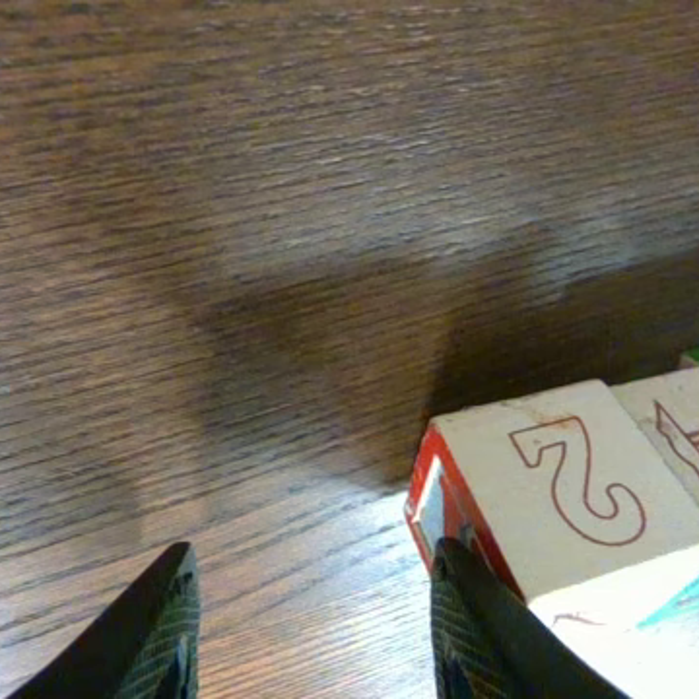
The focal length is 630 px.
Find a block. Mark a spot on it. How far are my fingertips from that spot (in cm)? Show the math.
Where the fingertips would meet: pixel (315, 574), depth ≈ 9.5 cm
Block: pixel (546, 484), depth ≈ 9.0 cm
Ahead = object depth − fingertip depth = 9.0 − 9.5 = -0.5 cm
Right of the fingertips ≈ 3.3 cm
Down from the fingertips ≈ -1.5 cm
Straight-line distance = √(ahead² + right² + down²) = √((-0.5)² + 3.3² + (-1.5)²) = 3.7 cm
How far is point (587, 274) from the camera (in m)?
0.110
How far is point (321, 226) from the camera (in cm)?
8.8
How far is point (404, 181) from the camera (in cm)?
8.9
